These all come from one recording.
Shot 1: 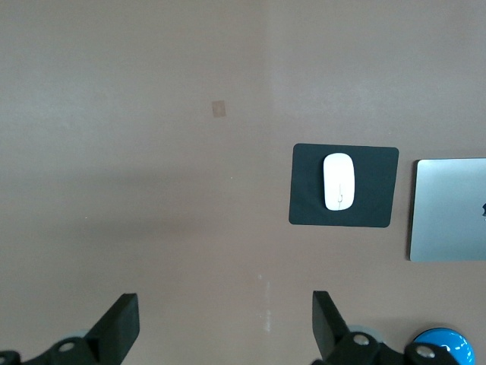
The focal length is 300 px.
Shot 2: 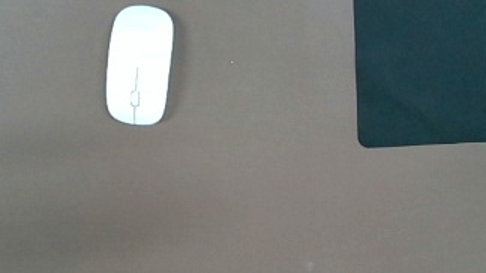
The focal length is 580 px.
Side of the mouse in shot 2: left.
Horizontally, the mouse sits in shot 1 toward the right.
